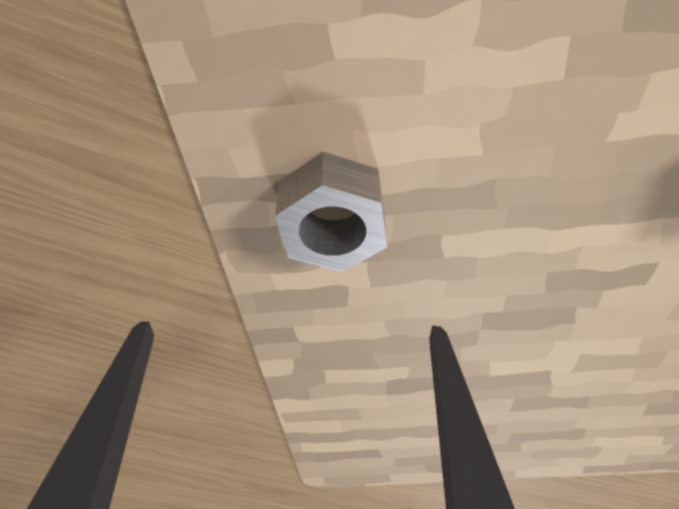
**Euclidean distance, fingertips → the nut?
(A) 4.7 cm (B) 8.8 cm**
A

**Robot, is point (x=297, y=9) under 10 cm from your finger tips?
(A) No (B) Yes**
B

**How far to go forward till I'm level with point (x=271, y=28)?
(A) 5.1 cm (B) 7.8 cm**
A

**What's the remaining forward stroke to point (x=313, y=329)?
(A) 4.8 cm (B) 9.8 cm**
A

